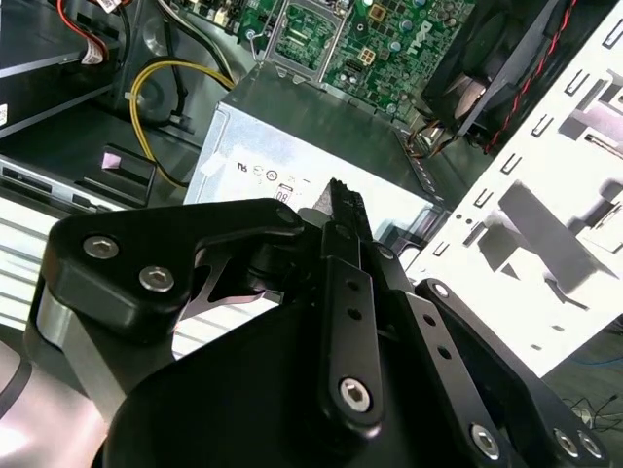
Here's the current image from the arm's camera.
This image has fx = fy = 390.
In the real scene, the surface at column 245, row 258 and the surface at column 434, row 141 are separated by 21.8 cm, point to point.
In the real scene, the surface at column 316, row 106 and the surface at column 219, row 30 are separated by 11.4 cm, point to point.
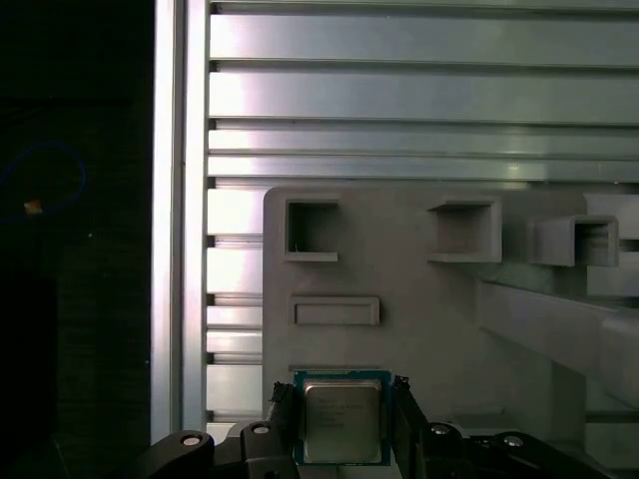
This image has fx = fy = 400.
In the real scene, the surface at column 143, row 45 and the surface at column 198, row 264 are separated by 110.4 cm, point to point.
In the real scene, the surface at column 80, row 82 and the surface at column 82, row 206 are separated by 35.3 cm, point to point.
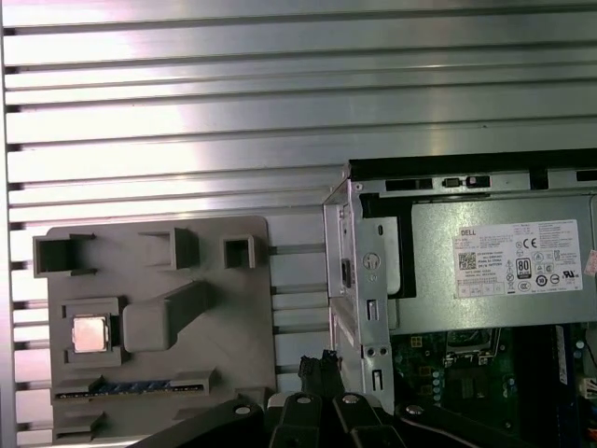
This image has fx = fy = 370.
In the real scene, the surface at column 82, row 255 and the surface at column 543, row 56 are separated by 51.9 cm, point to point.
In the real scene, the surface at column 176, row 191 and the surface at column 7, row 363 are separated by 24.0 cm, point to point.
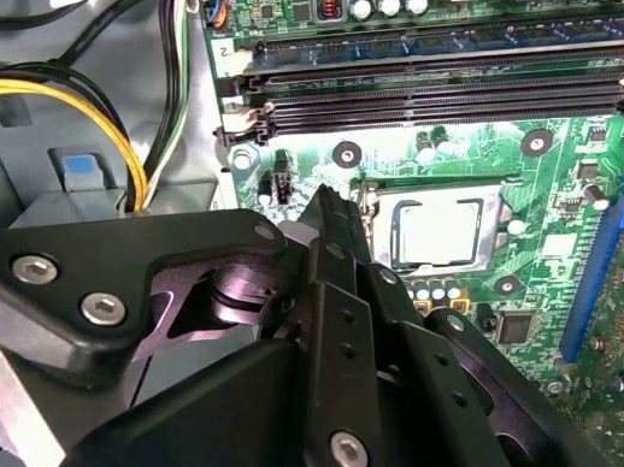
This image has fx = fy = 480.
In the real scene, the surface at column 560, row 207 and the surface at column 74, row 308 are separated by 20.3 cm, point to point.
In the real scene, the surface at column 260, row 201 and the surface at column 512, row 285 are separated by 13.1 cm, point to point.
